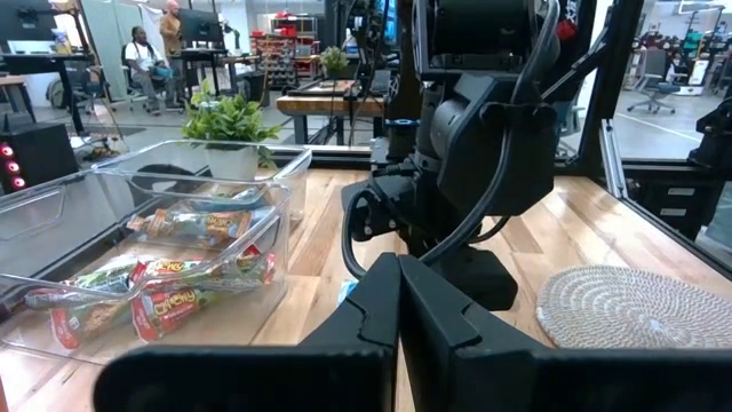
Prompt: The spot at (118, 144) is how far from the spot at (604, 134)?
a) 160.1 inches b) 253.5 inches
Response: a

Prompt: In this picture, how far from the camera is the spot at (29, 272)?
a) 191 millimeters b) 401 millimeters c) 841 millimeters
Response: b

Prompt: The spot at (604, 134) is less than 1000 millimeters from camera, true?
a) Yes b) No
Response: a

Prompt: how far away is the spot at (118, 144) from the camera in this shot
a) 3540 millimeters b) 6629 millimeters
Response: a

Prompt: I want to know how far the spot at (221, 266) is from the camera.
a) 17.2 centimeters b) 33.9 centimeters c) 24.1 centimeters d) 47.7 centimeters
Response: b

